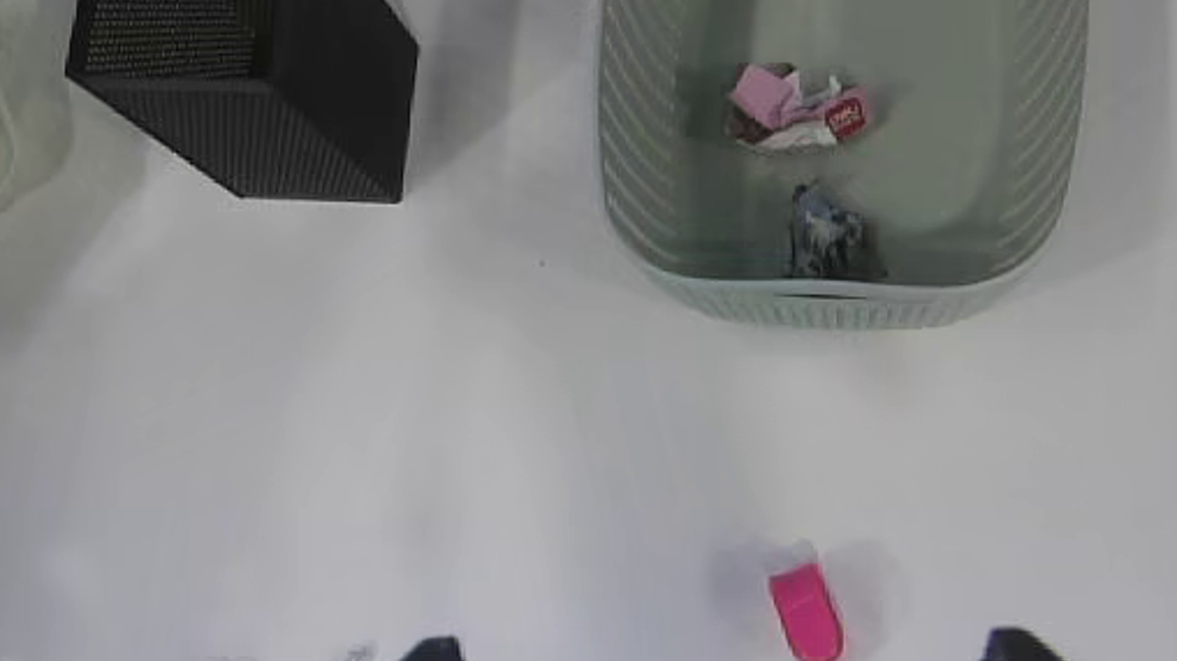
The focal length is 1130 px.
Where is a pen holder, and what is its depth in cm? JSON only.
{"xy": [237, 35], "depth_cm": 46.9}
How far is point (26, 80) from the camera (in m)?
0.485
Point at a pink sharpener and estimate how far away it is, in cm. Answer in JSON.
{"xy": [802, 599], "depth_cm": 39.1}
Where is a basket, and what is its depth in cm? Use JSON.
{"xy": [953, 12], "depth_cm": 45.7}
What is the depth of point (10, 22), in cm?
47.1
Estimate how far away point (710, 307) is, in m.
0.399
